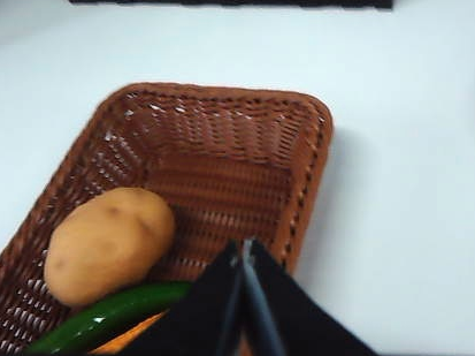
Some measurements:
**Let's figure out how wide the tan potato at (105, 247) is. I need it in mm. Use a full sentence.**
To fit around the tan potato at (105, 247), the fingers should spread 63 mm.

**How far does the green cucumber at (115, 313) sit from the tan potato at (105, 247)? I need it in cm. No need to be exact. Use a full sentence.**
The 3D distance between the tan potato at (105, 247) and the green cucumber at (115, 313) comes to 4 cm.

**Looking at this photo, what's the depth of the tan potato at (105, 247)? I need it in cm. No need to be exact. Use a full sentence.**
From the lens, the tan potato at (105, 247) is about 34 cm away.

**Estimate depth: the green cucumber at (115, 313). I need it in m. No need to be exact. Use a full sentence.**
The distance from the camera to the green cucumber at (115, 313) is 0.33 m.

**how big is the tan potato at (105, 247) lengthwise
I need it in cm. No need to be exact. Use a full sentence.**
In real life, the tan potato at (105, 247) is about 9 cm long.

